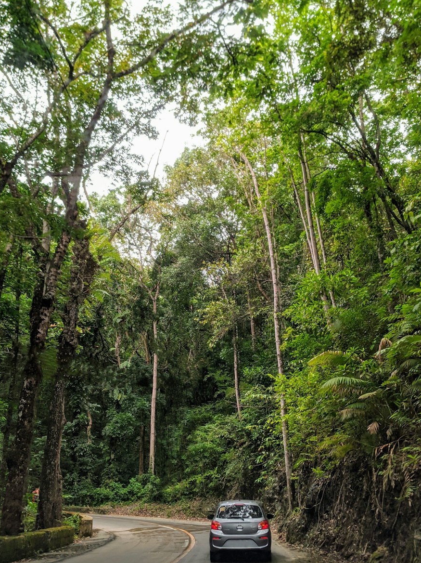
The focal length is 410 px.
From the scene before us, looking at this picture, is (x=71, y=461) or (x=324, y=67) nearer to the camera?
(x=324, y=67)

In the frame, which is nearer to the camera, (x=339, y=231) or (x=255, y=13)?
(x=255, y=13)

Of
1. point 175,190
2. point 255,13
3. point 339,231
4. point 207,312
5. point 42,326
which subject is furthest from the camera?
point 175,190

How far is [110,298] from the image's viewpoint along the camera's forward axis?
28110 millimetres

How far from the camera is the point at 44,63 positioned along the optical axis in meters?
8.57

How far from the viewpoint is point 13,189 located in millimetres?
11112

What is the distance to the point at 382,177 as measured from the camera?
11.8 m

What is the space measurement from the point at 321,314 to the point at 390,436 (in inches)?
184

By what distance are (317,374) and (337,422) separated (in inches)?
54.1

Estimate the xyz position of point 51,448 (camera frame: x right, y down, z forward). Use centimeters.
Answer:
(-481, 504, 1274)

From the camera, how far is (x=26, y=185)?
12.6 metres

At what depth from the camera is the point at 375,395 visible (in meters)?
9.05

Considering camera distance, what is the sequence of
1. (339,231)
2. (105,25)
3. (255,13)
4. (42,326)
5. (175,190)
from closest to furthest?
(255,13) < (105,25) < (42,326) < (339,231) < (175,190)

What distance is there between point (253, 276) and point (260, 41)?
17.2m

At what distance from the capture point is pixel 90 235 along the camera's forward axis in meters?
12.6

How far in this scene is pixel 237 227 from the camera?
28.7 m

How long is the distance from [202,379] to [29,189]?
79.6 ft

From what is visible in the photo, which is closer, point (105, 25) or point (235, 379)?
point (105, 25)

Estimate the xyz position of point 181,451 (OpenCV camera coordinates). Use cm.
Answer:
(-213, 1240, 3054)

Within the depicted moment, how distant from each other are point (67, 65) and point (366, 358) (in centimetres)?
1096

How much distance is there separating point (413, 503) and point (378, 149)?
30.5ft

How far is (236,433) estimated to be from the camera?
24399 mm

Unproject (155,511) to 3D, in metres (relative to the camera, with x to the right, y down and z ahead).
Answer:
(-3.50, 14.56, 26.59)
